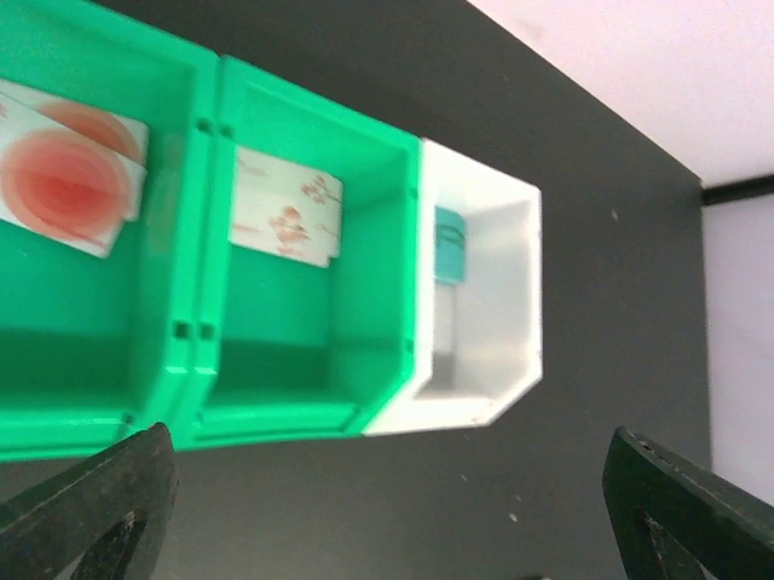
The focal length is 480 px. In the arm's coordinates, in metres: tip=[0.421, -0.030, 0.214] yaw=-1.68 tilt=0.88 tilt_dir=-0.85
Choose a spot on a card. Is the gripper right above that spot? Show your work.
Card: at (68, 187)
Going straight down, the gripper lands at: (190, 408)
Gap right in the picture ~ -0.051 m
Gap up in the picture ~ 0.103 m
Picture right, in the arm's axes = (cos(yaw), sin(yaw)) = (cos(-1.68), sin(-1.68)) = (-0.109, -0.994)
Picture up, in the arm's axes = (-sin(yaw), cos(yaw)) = (0.994, -0.109)
Move = gap right * picture right + gap up * picture up = -0.051 * (-0.109, -0.994) + 0.103 * (0.994, -0.109) = (0.108, 0.039) m
Target = tip + move = (0.421, -0.030) + (0.108, 0.039) = (0.529, 0.009) m
Length of the move = sqrt(0.108**2 + 0.039**2) = 0.115 m
Lined up (within 0.02 m)? 0.115 >= 0.02, so no
